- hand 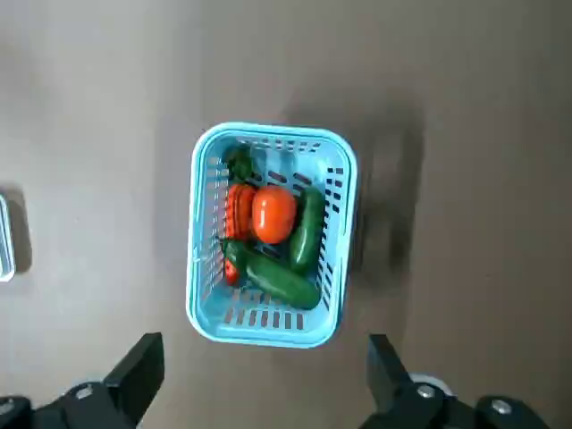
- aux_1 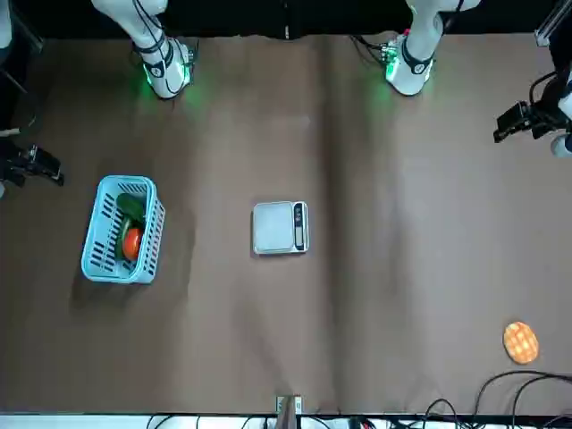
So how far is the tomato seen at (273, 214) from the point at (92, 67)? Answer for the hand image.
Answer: Just about 369 mm.
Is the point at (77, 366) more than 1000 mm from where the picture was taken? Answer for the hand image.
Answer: no
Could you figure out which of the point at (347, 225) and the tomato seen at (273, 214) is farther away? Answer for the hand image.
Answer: The tomato seen at (273, 214), by depth.
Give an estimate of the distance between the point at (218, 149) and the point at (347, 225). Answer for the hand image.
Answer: I get 195 mm.
